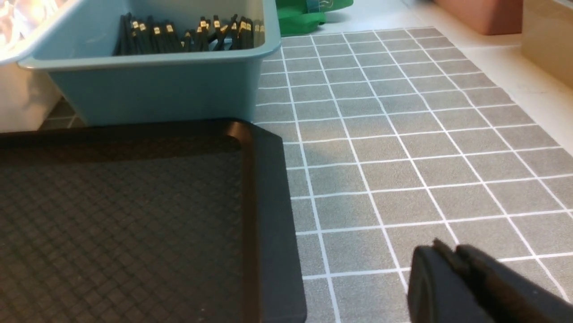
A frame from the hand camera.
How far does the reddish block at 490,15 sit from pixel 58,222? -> From pixel 58,222 to the reddish block at 490,15 it is 60.6 cm.
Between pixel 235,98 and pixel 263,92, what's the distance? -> The straight-line distance between pixel 235,98 and pixel 263,92 is 9.9 cm.
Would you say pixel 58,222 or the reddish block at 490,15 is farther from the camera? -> In terms of distance to the camera, between pixel 58,222 and the reddish block at 490,15 the larger belongs to the reddish block at 490,15.
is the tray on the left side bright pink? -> no, it's black
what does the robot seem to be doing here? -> it's not clear, but it may be about to move things between the bin and the tray, and the gripper isn't visibly holding anything.
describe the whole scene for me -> a tiled surface with pale grout lines fills much of the view, with a dark flat tray on the left and a bin full of thin dark items behind it. part of a green object and some reddish and tan blocky shapes sit along the far side. a dark gripper part pokes in at the bottom right.
